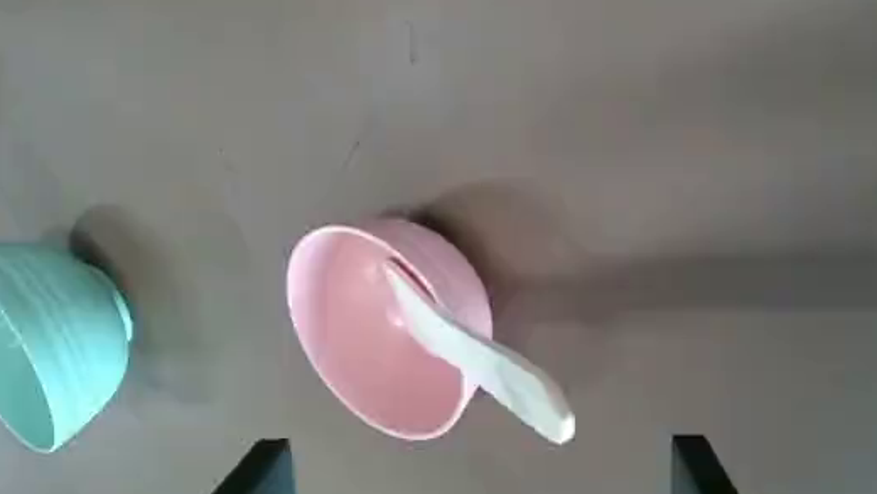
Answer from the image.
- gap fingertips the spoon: 6.7 cm
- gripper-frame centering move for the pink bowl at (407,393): left: 5.6 cm, then down: 6.8 cm
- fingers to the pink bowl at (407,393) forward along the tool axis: 19.4 cm
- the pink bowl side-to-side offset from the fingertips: left: 5.6 cm
